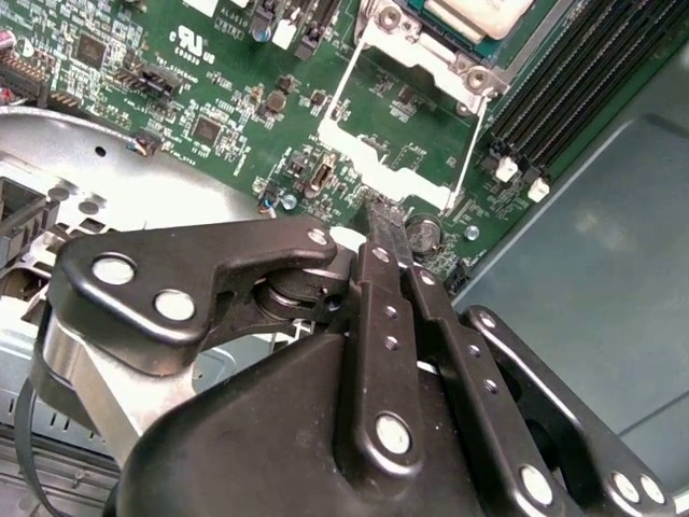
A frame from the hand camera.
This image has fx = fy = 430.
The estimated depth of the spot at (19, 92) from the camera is 7.6in.
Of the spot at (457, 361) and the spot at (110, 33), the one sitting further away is the spot at (110, 33).
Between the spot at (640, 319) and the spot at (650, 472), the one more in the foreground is the spot at (650, 472).
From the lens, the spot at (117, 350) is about 2.7in away.
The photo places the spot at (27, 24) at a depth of 7.2in.
